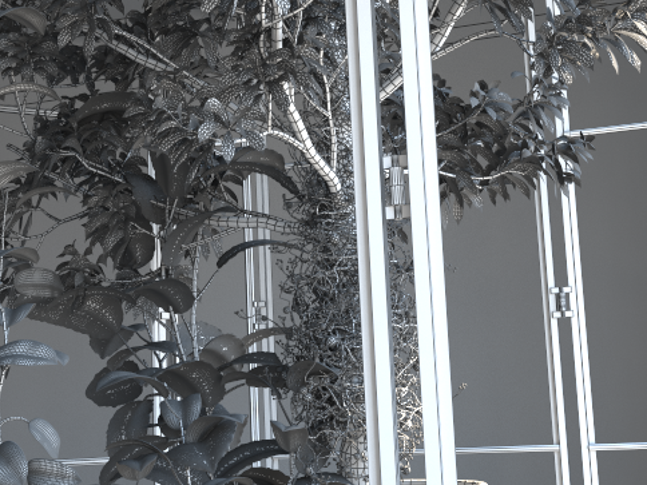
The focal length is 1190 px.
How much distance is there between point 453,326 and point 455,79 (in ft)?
5.49

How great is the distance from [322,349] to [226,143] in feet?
2.36

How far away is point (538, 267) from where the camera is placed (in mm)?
7739

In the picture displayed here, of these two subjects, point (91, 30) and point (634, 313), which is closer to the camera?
point (91, 30)

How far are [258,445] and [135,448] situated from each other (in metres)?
0.33

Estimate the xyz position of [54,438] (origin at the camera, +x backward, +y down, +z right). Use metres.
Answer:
(-2.28, 0.38, -0.52)

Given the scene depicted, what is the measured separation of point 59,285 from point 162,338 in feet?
3.62

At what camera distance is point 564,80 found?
8.31 ft

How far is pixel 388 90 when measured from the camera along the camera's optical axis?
9.60 ft

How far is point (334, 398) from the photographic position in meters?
2.79

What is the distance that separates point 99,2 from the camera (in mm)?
2697

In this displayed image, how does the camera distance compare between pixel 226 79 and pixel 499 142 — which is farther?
pixel 499 142

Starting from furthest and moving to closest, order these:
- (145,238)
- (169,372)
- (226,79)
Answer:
(145,238) > (169,372) > (226,79)

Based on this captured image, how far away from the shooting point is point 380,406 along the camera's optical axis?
194cm

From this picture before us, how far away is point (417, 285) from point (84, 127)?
1.55 metres

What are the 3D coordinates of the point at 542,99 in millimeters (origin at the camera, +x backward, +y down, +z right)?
(-3734, -448, 682)

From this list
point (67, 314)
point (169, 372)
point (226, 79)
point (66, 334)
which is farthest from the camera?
point (66, 334)

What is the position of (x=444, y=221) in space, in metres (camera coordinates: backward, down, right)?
(-3.63, -0.07, 0.37)

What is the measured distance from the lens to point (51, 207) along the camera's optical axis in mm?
8901

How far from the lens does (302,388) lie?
2.75 meters

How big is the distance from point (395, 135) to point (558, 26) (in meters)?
1.21

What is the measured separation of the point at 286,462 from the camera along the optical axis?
809cm

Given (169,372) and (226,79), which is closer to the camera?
(226,79)
